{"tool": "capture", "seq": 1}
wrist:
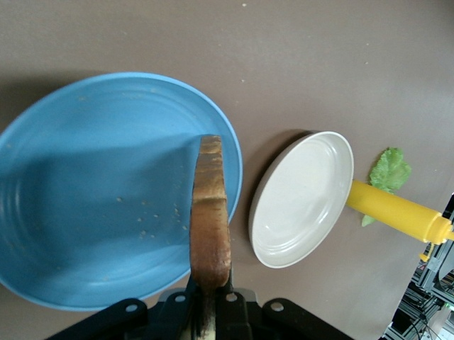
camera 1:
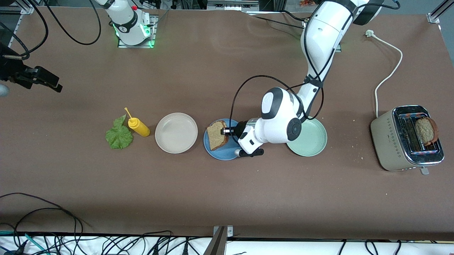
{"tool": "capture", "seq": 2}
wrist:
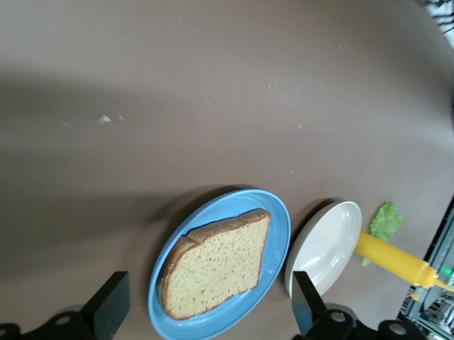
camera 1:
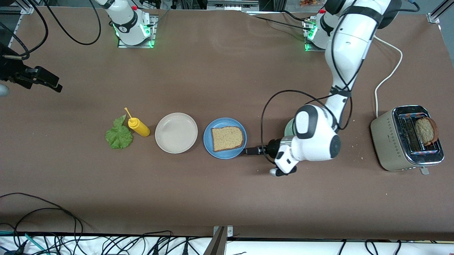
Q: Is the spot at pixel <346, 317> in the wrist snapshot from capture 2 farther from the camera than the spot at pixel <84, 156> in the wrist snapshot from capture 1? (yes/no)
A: no
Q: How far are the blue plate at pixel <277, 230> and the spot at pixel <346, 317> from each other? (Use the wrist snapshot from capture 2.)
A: about 10.9 inches
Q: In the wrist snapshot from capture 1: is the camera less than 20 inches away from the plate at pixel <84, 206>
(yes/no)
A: yes
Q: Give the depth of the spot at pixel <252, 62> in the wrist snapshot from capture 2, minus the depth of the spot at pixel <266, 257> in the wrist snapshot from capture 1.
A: -4.1 inches
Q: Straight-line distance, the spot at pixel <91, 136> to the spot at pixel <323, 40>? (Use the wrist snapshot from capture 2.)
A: about 11.1 inches
